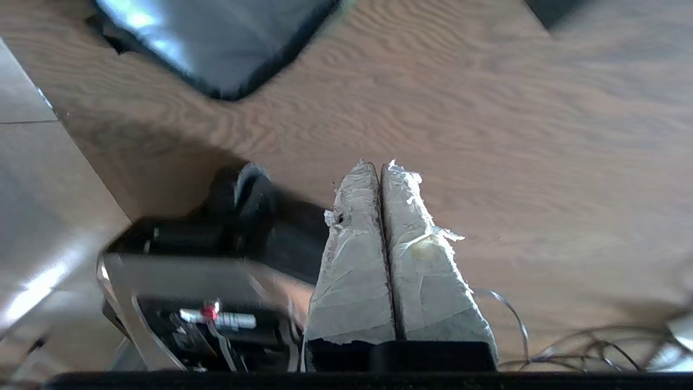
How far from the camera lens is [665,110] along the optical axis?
46.1cm

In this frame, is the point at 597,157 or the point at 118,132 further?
the point at 118,132

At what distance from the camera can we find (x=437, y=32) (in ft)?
1.488

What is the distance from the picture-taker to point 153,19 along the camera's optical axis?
0.380m

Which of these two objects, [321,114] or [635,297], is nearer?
[321,114]

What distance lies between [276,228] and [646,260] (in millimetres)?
676

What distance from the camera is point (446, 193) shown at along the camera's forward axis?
24.39 inches

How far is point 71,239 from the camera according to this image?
933 mm

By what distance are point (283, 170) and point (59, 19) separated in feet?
1.377

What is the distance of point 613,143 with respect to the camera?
19.89 inches

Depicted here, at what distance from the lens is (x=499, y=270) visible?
726mm

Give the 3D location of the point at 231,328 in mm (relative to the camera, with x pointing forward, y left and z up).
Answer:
(647, 217, -244)

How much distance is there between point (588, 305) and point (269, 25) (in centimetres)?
83.4

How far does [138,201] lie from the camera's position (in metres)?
0.786

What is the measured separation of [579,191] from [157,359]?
2.766ft

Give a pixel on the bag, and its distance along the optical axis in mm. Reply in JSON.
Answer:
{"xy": [216, 43], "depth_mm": 433}

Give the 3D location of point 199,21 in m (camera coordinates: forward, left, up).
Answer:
(0.432, 0.185, 0.221)

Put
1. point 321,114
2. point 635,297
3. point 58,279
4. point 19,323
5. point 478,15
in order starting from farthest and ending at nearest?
point 19,323, point 58,279, point 635,297, point 321,114, point 478,15
